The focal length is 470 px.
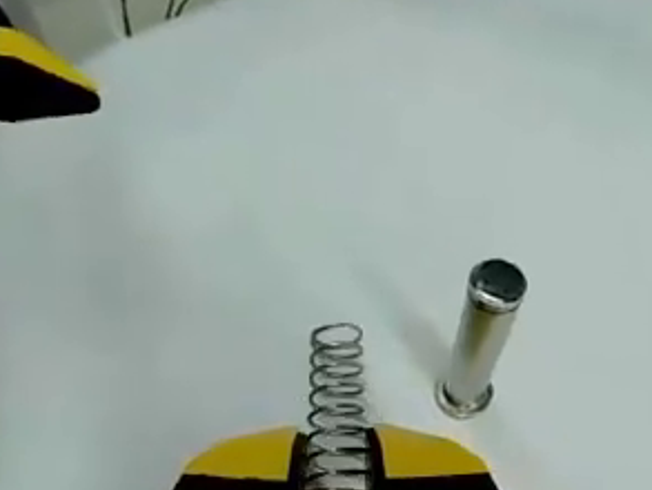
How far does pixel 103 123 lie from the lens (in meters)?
0.260

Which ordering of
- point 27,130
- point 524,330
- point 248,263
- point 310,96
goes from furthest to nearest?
point 27,130 > point 310,96 > point 248,263 > point 524,330

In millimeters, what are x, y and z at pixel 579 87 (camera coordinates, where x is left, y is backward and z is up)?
(-141, -224, 85)

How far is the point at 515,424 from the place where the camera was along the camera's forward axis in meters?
0.119

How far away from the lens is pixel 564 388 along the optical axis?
0.404 ft

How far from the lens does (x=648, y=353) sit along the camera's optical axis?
124 millimetres

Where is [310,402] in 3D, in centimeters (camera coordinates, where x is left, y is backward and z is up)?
(0.4, -13.3, -4.6)

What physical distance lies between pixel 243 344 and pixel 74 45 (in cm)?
276.0

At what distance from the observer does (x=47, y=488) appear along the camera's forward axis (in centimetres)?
11.8

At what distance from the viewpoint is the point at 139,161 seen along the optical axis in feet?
0.740

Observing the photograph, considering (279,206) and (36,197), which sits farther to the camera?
(36,197)

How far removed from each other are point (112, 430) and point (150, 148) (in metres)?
0.151

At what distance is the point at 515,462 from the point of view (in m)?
0.112

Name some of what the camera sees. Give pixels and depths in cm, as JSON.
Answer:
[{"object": "upright pin", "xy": [479, 339], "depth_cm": 9.4}]

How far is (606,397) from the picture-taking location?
0.388 ft

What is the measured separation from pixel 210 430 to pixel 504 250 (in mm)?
115

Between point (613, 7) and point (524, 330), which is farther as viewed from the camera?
point (613, 7)

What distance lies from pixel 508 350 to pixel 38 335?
0.170 meters
